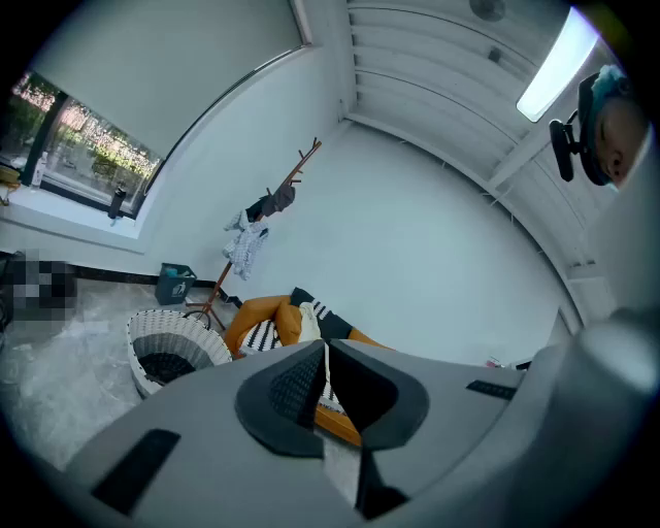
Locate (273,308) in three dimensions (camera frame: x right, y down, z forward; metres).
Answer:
(-0.373, 0.319, 1.065)

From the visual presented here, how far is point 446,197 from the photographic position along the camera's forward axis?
1.356 m

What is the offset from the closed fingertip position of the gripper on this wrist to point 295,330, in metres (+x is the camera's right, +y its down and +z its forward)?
(-0.195, 0.353, 0.796)

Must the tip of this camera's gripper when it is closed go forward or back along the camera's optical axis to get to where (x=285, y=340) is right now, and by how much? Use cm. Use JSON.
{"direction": "forward", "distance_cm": 79.8}

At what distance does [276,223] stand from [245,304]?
1037 millimetres

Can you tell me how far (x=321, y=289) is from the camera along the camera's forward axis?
4.726ft

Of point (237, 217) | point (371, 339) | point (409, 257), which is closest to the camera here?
point (237, 217)

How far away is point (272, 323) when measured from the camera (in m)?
1.058

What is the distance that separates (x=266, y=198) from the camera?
3.184 ft

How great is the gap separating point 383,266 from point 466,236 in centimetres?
97.8

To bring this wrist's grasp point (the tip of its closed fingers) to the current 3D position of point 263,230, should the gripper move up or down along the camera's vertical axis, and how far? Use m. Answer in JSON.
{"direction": "up", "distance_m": 0.282}

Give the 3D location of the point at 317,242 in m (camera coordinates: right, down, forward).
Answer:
(-0.086, -0.213, 1.513)

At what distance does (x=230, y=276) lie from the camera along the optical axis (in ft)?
5.317

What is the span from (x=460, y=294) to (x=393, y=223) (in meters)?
0.959

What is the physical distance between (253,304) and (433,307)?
1480mm

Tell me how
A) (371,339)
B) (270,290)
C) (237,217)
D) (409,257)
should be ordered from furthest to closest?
(270,290)
(409,257)
(371,339)
(237,217)

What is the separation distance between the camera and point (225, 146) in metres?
0.857

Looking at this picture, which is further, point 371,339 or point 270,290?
point 270,290

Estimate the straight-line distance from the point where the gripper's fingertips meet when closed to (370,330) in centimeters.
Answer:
137.1

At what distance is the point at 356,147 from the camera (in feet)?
5.294

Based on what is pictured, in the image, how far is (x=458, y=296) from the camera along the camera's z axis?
1207mm

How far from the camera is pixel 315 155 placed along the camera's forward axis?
1670 mm

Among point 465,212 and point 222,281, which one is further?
point 465,212

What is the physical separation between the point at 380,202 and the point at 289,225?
3.166ft

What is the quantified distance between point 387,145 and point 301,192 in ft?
3.949

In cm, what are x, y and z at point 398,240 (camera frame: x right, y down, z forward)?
(68.7, -22.5, 138.5)

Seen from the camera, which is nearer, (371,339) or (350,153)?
(371,339)
